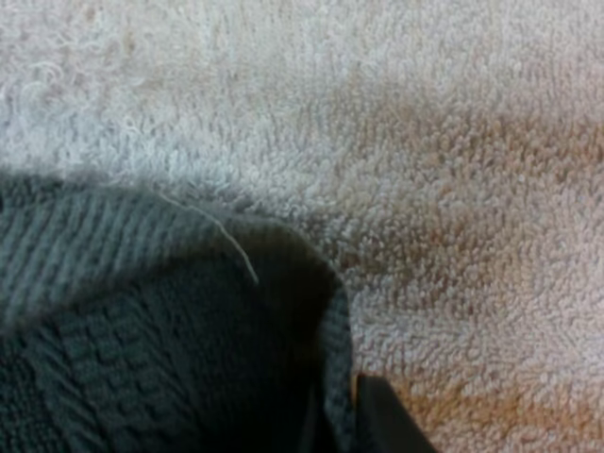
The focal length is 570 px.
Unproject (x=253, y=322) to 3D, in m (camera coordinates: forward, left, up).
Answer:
(0.122, 0.012, -0.019)

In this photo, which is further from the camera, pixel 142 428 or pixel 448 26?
pixel 448 26

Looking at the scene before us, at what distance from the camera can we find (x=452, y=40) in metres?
0.14

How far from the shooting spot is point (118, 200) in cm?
11.4

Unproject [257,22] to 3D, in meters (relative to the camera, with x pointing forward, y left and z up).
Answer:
(0.134, 0.012, 0.049)

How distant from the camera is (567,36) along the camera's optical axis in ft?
0.46

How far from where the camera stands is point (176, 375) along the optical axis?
0.361 feet

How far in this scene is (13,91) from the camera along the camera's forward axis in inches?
4.91

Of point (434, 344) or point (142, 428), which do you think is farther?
point (434, 344)

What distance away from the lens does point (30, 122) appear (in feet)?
0.39

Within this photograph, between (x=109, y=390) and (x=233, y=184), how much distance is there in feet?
0.17

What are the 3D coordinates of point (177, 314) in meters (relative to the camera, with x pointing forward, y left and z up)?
(0.114, 0.026, -0.016)

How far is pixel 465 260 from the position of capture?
13.6 centimetres

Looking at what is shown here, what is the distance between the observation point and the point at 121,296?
111mm

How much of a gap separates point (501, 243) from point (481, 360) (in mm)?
28

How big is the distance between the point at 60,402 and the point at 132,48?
75mm

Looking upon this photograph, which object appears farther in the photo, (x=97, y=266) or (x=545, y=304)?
(x=545, y=304)

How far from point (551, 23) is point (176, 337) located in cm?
11.3

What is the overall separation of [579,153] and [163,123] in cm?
9.8

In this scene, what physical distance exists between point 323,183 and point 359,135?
0.01 metres

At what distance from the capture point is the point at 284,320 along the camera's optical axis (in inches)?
4.88
